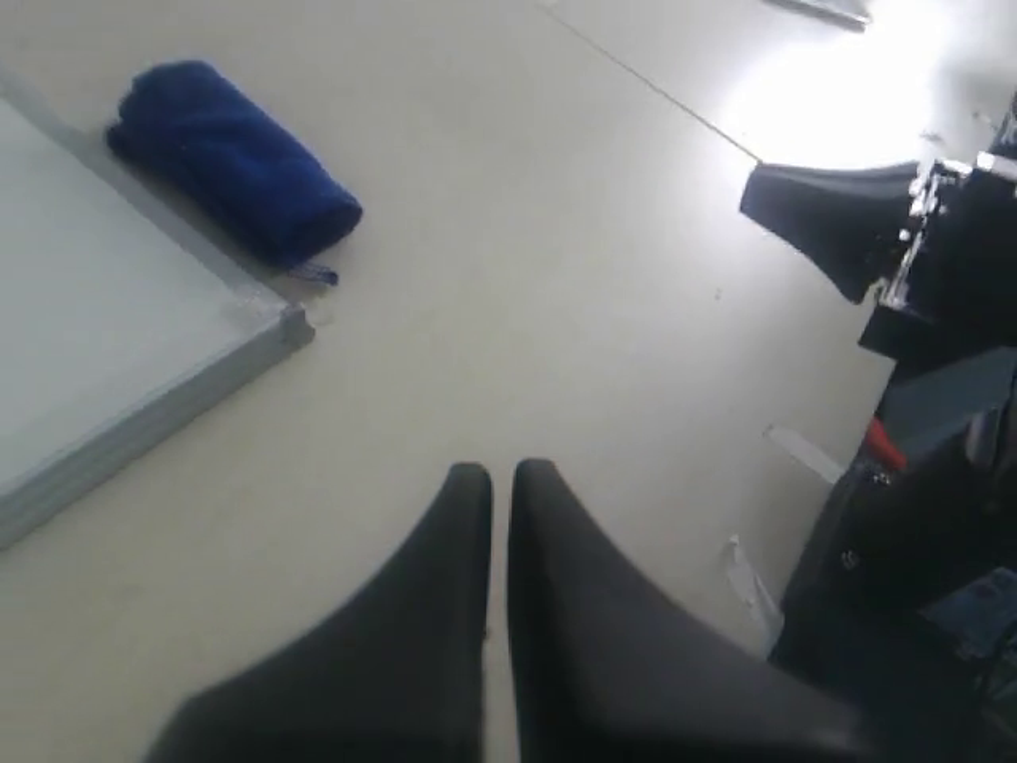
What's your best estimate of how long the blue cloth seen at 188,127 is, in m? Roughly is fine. 0.15 m
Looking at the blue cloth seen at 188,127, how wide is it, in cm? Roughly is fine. 7 cm
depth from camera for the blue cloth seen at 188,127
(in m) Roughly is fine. 0.46 m
